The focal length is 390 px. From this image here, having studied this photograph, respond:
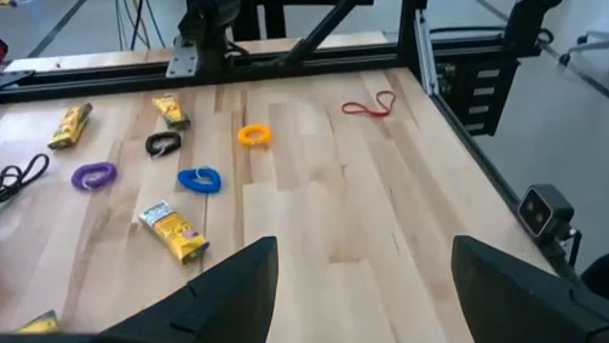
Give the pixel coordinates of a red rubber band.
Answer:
[380, 113]

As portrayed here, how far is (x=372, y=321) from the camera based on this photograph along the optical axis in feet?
1.164

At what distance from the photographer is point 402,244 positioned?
42.1cm

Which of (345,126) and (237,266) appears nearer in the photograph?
(237,266)

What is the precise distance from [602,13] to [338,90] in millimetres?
3500

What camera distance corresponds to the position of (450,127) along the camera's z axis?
1.922ft

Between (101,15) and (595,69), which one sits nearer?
(595,69)

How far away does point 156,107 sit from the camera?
64.6 cm

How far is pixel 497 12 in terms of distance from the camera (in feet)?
10.601

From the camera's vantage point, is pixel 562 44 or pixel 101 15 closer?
pixel 562 44

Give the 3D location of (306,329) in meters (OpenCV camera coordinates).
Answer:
(0.002, 0.144, 0.354)

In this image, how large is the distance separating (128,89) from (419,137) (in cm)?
50.2

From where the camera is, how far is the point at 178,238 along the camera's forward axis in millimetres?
422

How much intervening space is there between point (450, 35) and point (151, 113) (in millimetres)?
606

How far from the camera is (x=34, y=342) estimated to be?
0.036 meters

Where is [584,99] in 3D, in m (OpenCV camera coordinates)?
(1.639, -0.420, 2.180)

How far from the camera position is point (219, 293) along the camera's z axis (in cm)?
7.1

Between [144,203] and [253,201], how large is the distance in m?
0.134
